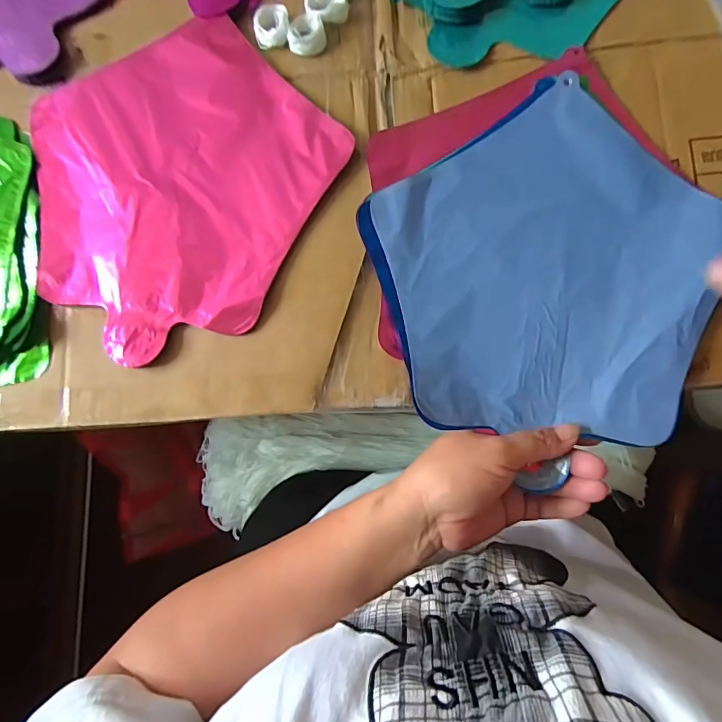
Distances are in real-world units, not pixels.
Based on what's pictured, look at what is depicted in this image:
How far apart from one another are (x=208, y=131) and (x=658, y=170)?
1.069 ft

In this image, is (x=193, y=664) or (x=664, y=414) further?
(x=664, y=414)

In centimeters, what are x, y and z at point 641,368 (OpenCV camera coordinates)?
(18.1, 0.5, 27.1)

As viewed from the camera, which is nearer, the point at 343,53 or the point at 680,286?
the point at 680,286

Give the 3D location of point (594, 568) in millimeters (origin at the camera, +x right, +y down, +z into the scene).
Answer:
(171, 151, 303)

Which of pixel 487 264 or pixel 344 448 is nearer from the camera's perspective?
pixel 487 264

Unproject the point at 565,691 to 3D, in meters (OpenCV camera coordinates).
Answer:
(0.074, 0.119, 0.148)

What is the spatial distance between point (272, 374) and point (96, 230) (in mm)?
174

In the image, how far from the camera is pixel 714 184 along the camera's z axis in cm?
29.2

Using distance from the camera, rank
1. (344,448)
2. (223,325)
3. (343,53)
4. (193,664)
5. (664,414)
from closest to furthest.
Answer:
(193,664) < (664,414) < (223,325) < (343,53) < (344,448)

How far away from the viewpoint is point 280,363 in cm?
31.1

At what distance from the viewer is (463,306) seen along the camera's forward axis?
30.0 centimetres

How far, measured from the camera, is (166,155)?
35.2 cm

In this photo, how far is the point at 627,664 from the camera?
159 mm

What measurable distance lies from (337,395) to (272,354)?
0.05 m

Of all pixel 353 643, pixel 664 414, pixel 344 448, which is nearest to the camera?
pixel 353 643

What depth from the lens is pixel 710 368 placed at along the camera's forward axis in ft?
0.90

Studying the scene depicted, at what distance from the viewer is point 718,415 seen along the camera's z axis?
645 mm

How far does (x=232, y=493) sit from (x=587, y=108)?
49.6 cm

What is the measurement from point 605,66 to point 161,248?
34.5 centimetres

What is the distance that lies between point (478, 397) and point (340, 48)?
0.29 m

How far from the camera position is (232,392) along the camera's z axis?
0.31 metres

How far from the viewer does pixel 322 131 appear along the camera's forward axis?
0.33 metres
